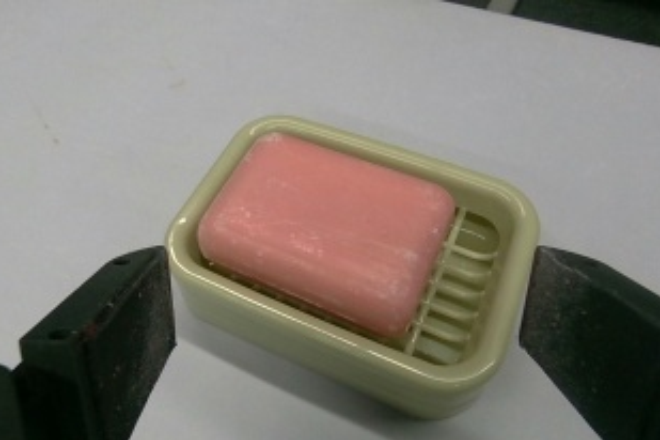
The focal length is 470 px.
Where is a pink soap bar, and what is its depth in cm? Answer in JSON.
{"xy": [327, 236], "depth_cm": 14.9}
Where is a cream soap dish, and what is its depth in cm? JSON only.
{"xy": [359, 357], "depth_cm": 14.4}
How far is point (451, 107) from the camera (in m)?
0.24
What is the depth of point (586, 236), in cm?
19.5
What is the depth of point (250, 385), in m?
0.17
